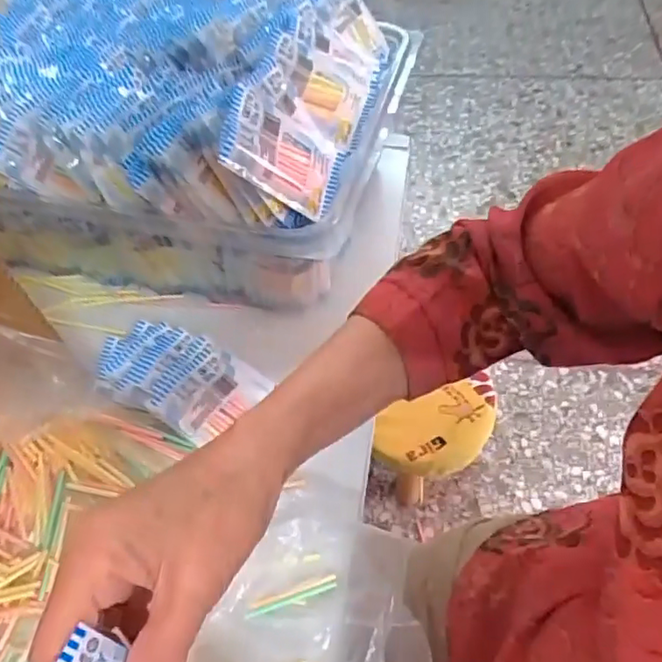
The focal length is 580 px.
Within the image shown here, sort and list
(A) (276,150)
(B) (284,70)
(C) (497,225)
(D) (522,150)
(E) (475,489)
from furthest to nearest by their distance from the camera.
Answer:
(D) (522,150) > (E) (475,489) > (B) (284,70) > (A) (276,150) > (C) (497,225)

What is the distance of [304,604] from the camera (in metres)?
0.384

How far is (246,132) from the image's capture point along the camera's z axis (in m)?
0.414

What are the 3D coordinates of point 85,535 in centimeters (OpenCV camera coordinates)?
(-9.6, 8.0, 22.7)

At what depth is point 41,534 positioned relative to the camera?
16.57 inches

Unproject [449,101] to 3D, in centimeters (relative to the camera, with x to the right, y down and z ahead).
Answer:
(48.4, -93.8, 236.9)

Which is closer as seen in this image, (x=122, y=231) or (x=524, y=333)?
(x=524, y=333)

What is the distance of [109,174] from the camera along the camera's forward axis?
1.489 ft

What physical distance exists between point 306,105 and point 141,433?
11.96 inches

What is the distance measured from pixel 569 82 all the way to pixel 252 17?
2.203 m

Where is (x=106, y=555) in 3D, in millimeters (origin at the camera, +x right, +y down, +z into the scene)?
(-86, 86, 222)

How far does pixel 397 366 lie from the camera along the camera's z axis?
32.0 cm

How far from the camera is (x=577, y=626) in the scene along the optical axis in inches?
13.36

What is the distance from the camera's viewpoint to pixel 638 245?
10.19 inches

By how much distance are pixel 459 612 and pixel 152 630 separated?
1.034 feet

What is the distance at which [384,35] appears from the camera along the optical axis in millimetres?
615

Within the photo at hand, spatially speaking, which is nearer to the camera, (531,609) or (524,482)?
(531,609)

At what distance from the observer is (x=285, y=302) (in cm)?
52.3

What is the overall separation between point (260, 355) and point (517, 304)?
30.4 centimetres

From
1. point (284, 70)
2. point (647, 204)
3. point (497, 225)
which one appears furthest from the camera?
point (284, 70)

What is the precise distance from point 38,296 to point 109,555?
41.4 centimetres

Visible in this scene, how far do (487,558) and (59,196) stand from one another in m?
0.464
